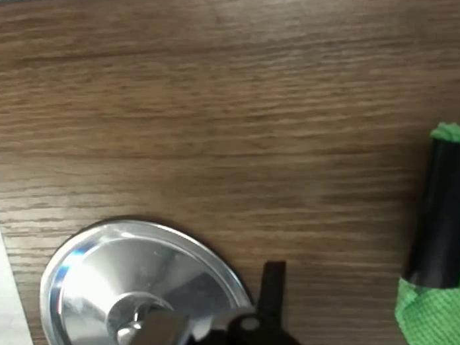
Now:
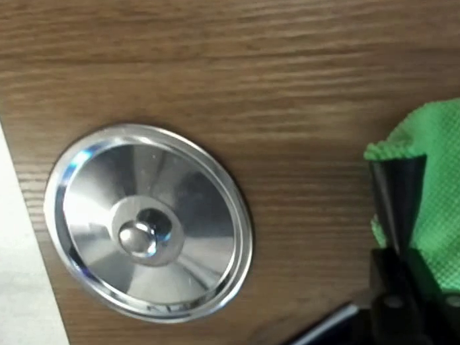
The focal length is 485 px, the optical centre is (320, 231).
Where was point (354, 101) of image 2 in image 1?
[367, 201]
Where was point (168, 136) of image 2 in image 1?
[172, 234]
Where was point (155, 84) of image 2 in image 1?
[158, 181]
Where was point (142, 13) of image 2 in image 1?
[146, 110]
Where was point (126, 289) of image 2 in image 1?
out of view
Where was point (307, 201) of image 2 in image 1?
[317, 301]
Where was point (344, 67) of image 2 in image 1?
[356, 167]
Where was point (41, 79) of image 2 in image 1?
[40, 173]
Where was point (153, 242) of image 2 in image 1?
hidden
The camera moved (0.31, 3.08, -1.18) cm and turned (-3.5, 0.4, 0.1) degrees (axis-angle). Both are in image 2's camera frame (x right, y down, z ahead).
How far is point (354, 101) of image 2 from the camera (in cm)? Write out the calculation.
In image 1: (367, 201)
Lens distortion: small
With the camera's turn undone = (367, 201) rotated by (3.5, -0.4, -0.1) degrees = (364, 171)
Shift in y = 171 − 101 = 70 px
Pixels from centre = 171 − 231 = -60 px
Depth = (focal length × move down − pixels from centre × move ahead) ÷ shift = (485 × 3.08 − (-60) × (-1.18)) ÷ 70 = (1493.8 − 70.8) ÷ 70 = 1423 ÷ 70 = 20.3 cm
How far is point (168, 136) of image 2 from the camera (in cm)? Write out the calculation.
In image 1: (172, 234)
Lens distortion: small
With the camera's turn undone = (172, 234) rotated by (3.5, -0.4, -0.1) degrees = (168, 205)
Shift in y = 205 − 136 = 69 px
Pixels from centre = 205 − 231 = -26 px
Depth = (focal length × move down − pixels from centre × move ahead) ÷ shift = (485 × 3.08 − (-26) × (-1.18)) ÷ 69 = (1493.8 − 30.68) ÷ 69 = 1463.12 ÷ 69 = 21.2 cm
